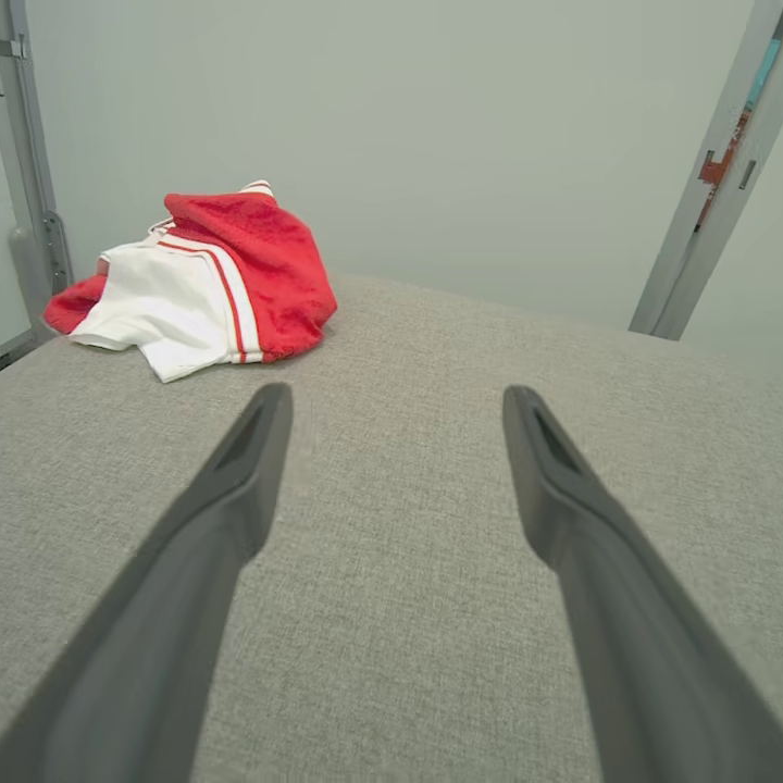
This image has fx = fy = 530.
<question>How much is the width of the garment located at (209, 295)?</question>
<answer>I'd estimate 21.6 centimetres.</answer>
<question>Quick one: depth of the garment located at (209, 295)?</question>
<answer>Estimated at 36.4 centimetres.</answer>
